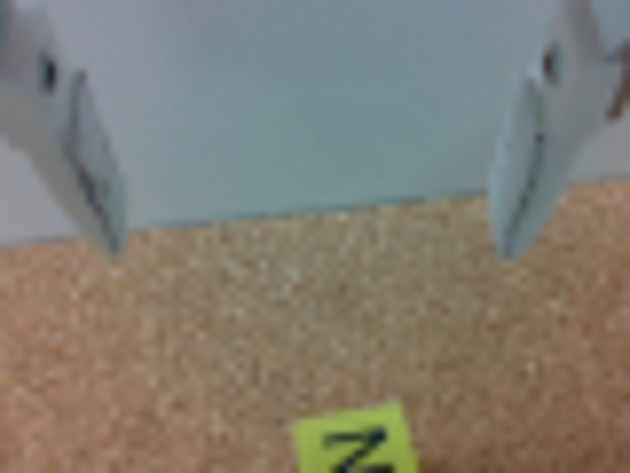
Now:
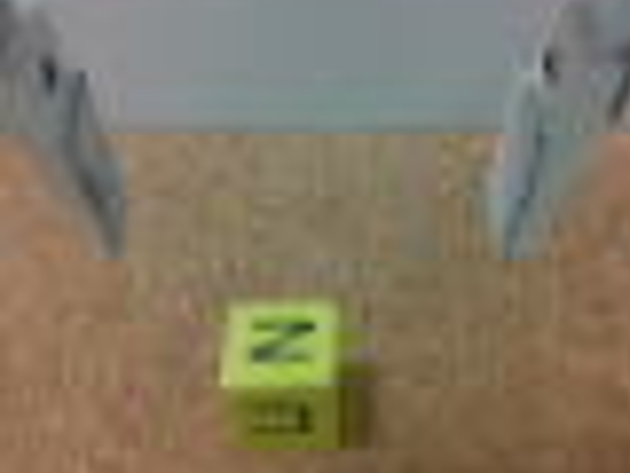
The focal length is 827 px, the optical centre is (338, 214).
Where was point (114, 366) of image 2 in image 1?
out of view
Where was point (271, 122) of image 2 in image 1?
[256, 209]
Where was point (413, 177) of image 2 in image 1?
[414, 251]
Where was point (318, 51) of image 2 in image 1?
[303, 134]
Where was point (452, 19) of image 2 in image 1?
[435, 93]
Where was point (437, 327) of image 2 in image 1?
[483, 408]
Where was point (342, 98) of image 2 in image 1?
[328, 178]
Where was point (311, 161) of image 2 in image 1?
[307, 246]
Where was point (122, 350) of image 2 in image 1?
out of view
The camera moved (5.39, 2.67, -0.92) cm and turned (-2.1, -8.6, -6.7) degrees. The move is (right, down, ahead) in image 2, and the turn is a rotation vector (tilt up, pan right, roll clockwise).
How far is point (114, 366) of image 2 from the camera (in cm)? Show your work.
Match in image 1: out of view, so can't triangulate
Depth ≈ 30.2 cm
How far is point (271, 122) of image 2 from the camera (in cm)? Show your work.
Match in image 1: (256, 209)
Lens distortion: small
Without the rotation = (256, 209) rotated by (2.1, 8.6, 6.7) degrees = (383, 176)
Parallax in x = 383 − 271 = 112 px
Pixels from centre = 383 − 338 = 45 px
Depth = (focal length × move right − pixels from centre × move ahead) ÷ parallax = (827 × 5.39 − 45 × (-0.92)) ÷ 112 = (4457.53 − (-41.4)) ÷ 112 = 4498.93 ÷ 112 = 40.2 cm
